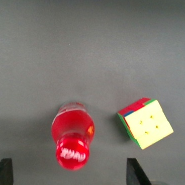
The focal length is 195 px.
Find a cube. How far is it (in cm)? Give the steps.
Location: (145, 123)
Endpoints: (134, 102), (156, 141)
Size in pixels = √((156 − 134)² + (141 − 102)²) = 45 px
Actual size ≈ 7.0 cm
Depth = focal length × actual size / size in pixels = 195 × 7.0 / 45 = 30.3 cm
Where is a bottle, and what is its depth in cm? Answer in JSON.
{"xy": [73, 138], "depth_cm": 15.9}
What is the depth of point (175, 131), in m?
0.346
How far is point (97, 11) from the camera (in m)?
0.326
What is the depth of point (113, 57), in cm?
33.2
